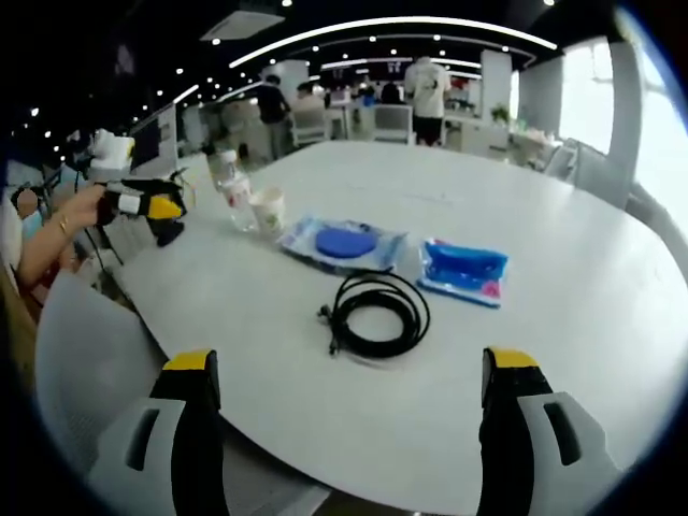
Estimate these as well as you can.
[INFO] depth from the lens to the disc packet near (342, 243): 38cm
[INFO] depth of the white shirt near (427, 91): 199cm
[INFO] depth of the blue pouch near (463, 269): 30cm
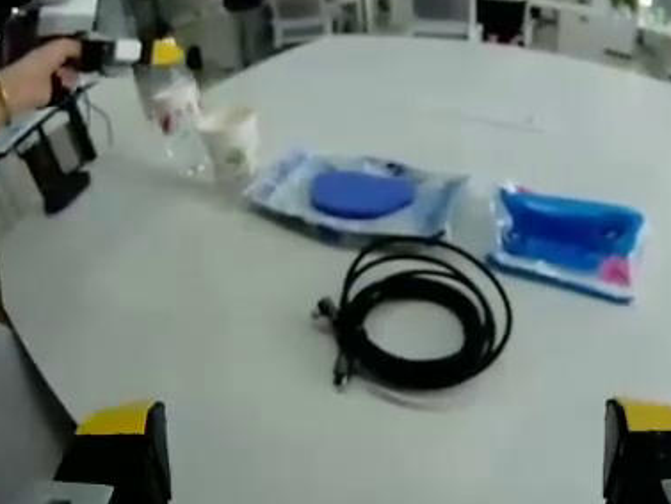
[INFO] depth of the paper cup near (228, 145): 39cm
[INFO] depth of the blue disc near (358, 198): 35cm
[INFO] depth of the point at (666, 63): 198cm
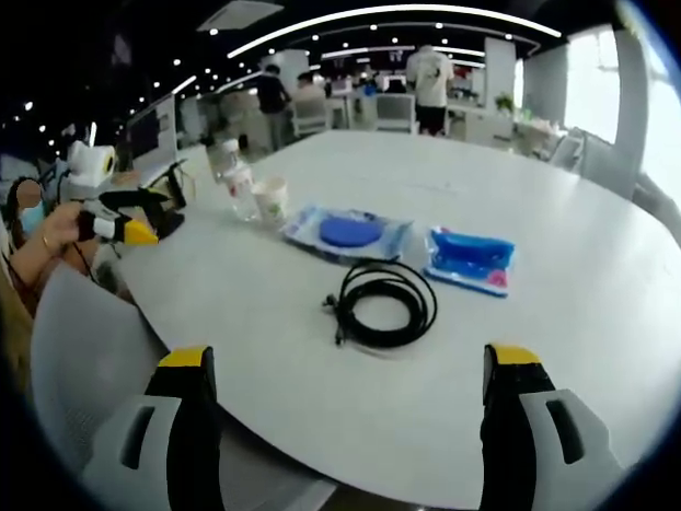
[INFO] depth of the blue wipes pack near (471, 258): 29cm
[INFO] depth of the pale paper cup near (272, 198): 40cm
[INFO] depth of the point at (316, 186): 57cm
